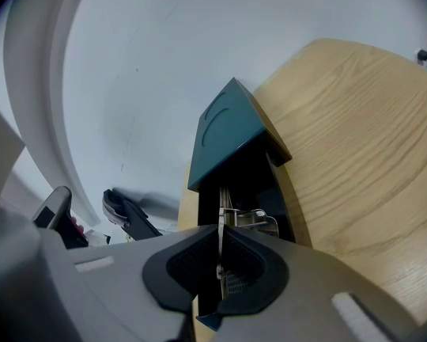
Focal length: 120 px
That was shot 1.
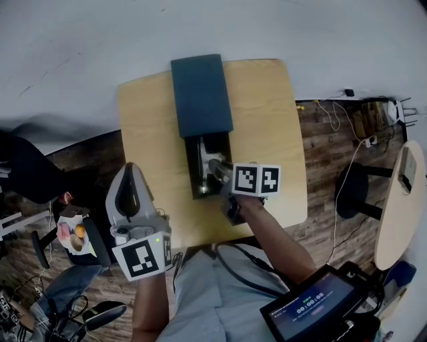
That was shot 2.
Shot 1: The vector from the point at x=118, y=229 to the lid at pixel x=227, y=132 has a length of 2.057 m.
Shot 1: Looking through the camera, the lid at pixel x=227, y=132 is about 0.168 m away.
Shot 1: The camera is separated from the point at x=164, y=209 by 0.933 m.
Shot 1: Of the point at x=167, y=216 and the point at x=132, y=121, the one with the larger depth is the point at x=167, y=216.
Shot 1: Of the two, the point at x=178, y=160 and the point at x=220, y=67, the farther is the point at x=178, y=160.
